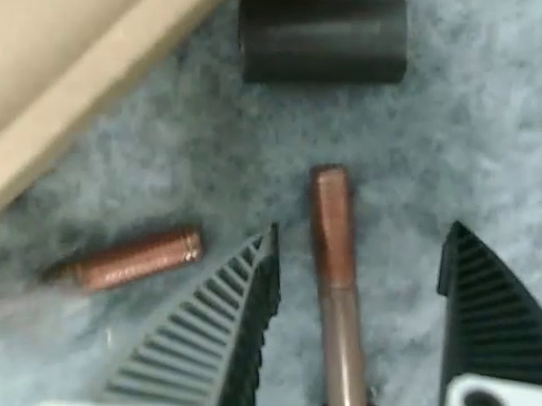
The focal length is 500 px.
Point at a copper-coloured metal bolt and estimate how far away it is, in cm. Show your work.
Position in the image: (127, 263)
Endpoints: (76, 280), (200, 239)
Span in the image = √((200 - 76)² + (280 - 239)²) = 131 px
Real span ≈ 3.2 cm
Depth = focal length × real span / span in the image = 500 × 3.2 / 131 = 12.2 cm
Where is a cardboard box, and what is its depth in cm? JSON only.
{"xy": [84, 1], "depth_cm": 11.3}
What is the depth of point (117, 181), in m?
0.12
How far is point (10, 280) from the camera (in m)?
0.12
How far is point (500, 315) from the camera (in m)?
0.10
